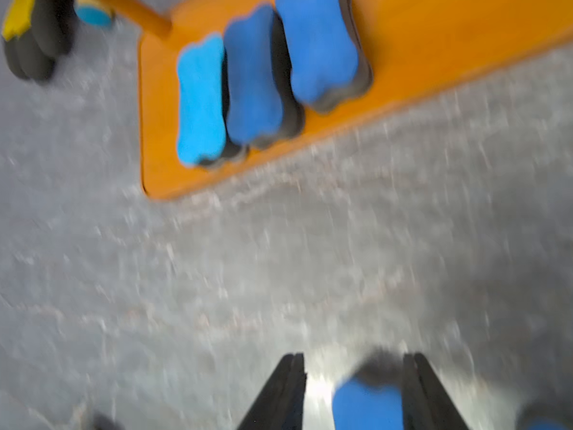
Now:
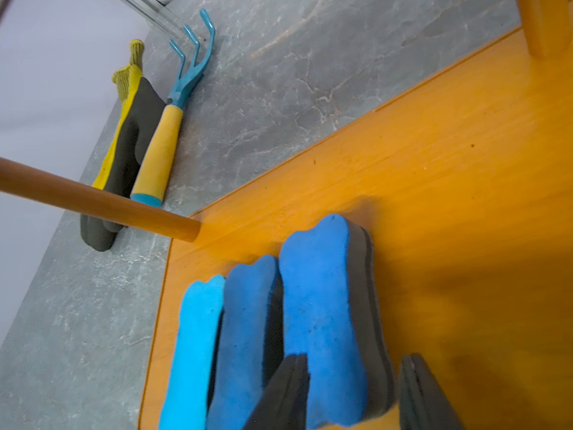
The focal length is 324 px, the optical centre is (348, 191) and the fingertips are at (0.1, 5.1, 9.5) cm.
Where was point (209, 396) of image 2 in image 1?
[225, 112]
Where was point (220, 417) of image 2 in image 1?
[240, 118]
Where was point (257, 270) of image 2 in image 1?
[254, 16]
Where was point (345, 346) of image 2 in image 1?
[340, 34]
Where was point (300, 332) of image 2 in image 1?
[303, 39]
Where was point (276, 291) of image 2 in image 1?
[275, 26]
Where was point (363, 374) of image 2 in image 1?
[354, 50]
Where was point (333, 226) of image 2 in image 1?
out of view
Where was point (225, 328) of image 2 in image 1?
[231, 63]
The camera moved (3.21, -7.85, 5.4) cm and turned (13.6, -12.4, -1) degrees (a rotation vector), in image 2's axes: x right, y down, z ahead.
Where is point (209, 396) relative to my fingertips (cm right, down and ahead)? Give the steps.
In image 1: (225, 112)
Lens distortion: small, but non-square pixels can throw off triangulation
Depth by eye ≈ 13.9 cm
Right of the camera ≈ -6.0 cm
Down from the camera ≈ 8.2 cm
From the fingertips = (right, down, depth) − fingertips = (-6.0, 8.2, 13.9) − (0.1, 5.1, 9.5) = (-6.1, 3.1, 4.4) cm
If I closed now, would that point be between the fingertips? no
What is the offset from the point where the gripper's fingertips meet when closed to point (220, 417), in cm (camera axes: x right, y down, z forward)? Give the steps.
In image 1: (240, 118)
Lens distortion: small, but non-square pixels can throw off triangulation
Depth by eye ≈ 12.7 cm
Right of the camera ≈ -5.0 cm
Down from the camera ≈ 8.3 cm
From the fingertips = (right, down, depth) − fingertips = (-5.0, 8.3, 12.7) − (0.1, 5.1, 9.5) = (-5.1, 3.2, 3.2) cm
If I closed now, would that point be between the fingertips? no
